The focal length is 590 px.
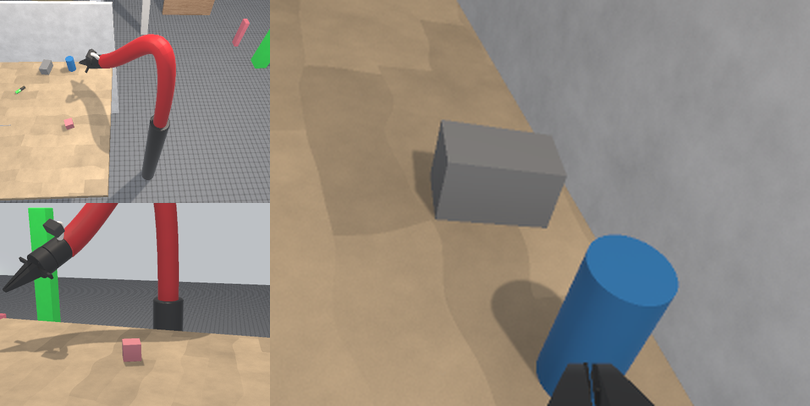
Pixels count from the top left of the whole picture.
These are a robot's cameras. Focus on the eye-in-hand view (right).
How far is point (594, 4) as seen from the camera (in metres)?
0.579

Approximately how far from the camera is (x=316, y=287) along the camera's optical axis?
28.0cm

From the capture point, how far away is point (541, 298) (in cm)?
31.4

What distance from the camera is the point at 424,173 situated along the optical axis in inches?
14.57

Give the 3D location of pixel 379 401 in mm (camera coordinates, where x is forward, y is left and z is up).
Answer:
(243, 66, -82)

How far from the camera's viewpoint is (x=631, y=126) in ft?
1.726

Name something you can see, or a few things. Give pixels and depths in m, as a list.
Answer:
- cylinder (608, 309): 0.227 m
- block (495, 176): 0.328 m

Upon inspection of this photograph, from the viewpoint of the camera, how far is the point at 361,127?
38.8 cm

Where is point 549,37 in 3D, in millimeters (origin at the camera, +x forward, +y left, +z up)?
(665, -12, 182)

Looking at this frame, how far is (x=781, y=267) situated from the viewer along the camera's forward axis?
37.4 centimetres

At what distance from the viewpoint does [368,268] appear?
29.7 centimetres
